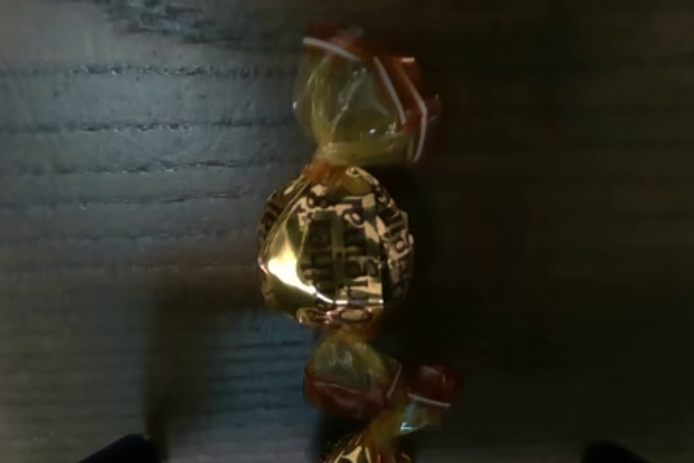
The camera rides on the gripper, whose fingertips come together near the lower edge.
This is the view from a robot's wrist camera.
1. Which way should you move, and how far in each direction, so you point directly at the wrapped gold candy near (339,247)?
left 5 millimetres, up 45 millimetres
